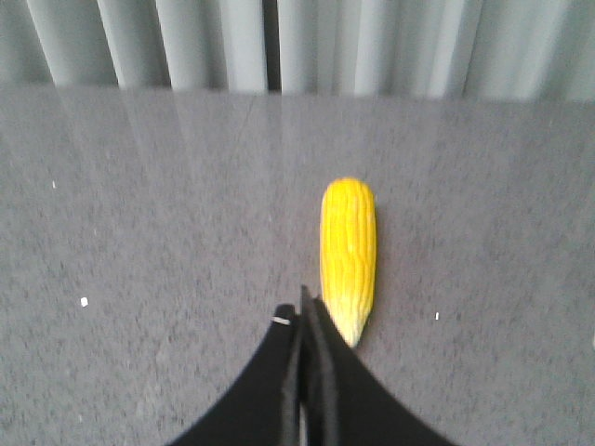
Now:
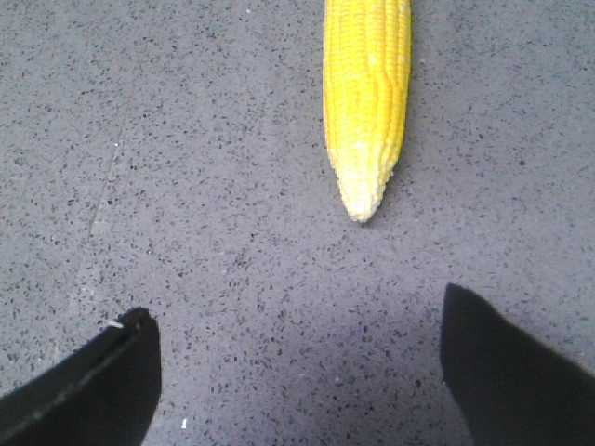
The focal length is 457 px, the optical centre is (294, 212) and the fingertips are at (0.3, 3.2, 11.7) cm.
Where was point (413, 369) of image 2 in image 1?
out of view
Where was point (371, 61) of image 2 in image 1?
[350, 249]
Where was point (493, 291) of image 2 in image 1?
[443, 403]
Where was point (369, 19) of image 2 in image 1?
[348, 224]
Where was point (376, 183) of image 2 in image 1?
[356, 324]
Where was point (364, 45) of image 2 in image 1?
[346, 239]
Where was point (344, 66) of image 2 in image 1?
[333, 252]
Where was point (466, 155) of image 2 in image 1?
[419, 310]
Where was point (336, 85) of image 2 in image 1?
[328, 263]
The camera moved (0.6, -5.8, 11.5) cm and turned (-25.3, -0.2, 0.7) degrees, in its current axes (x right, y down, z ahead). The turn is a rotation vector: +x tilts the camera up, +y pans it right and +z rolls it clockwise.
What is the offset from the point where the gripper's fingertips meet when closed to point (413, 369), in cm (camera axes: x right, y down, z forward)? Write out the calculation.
Match in image 1: out of view, so can't triangulate
Depth by eye ≈ 21.6 cm
Right of the camera = (x - centre x) · depth / focal length = (413 - 294) · 21.6 / 457 = 5.6 cm
Down from the camera = (y - centre y) · depth / focal length = (369 - 212) · 21.6 / 457 = 7.4 cm
From the fingertips = (right, down, depth) - fingertips = (5.6, 7.4, 21.6) - (0.3, 3.2, 11.7) = (5.3, 4.2, 9.9) cm
Between the fingers? no
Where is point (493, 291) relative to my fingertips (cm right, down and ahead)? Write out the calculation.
Match in image 1: (443, 403)
Lens distortion: small
Without the rotation = (443, 403) rotated by (25.3, 0.2, -0.7) degrees = (434, 190)
Parallax in y = 190 - 291 = -101 px
Pixels from centre = 190 - 212 = -22 px
Depth = (focal length · move down - pixels from centre · move ahead) / parallax = (457 · (-5.8) - (-22) · 11.5) / (-101) = (-2650.6 - (-253)) / (-101) = -2397.6 / (-101) = 23.7 cm
Right of the camera ≈ 10.2 cm
Down from the camera ≈ 4.1 cm
From the fingertips = (right, down, depth) - fingertips = (10.2, 4.1, 23.7) - (0.3, 3.2, 11.7) = (9.9, 0.9, 12.0) cm
Between the fingers? no
